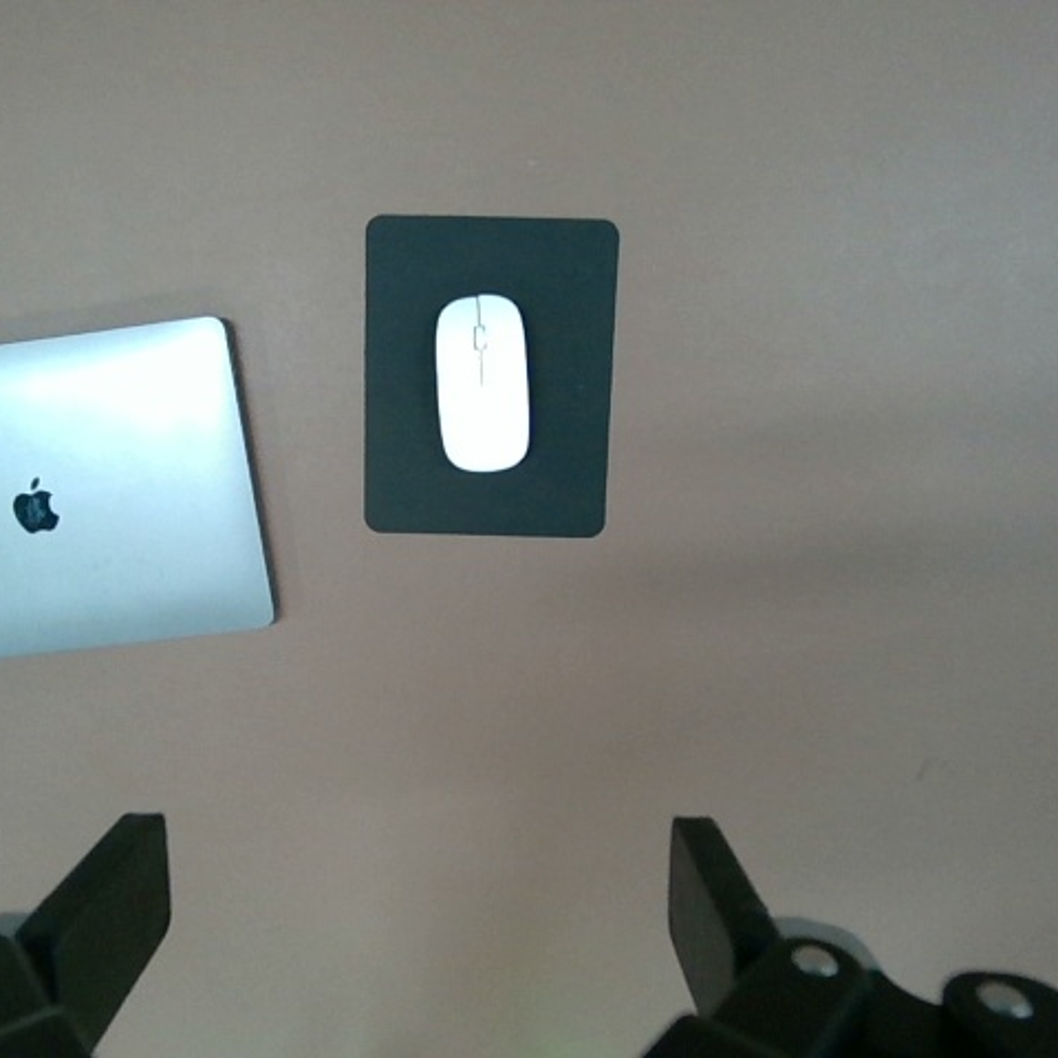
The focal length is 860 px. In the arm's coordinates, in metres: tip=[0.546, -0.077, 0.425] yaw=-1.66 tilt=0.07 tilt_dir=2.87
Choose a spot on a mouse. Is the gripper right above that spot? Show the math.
Mouse: at (481, 358)
Where the gripper would land: (465, 532)
Error right in the picture ≈ 0.014 m
Error up in the picture ≈ 0.117 m
Picture right, in the arm's axes = (cos(yaw), sin(yaw)) = (cos(-1.66), sin(-1.66)) = (-0.089, -0.996)
Picture up, in the arm's axes = (-sin(yaw), cos(yaw)) = (0.996, -0.089)
Move = error right × picture right + error up × picture up = 0.014 × (-0.089, -0.996) + 0.117 × (0.996, -0.089) = (0.115, -0.024) m
New position = tip + move = (0.546, -0.077) + (0.115, -0.024) = (0.661, -0.101) m
Distance to move = √(0.115² + (-0.024)²) = 0.117 m
Lined up (within 0.02 m)? 0.117 ≥ 0.02, so no
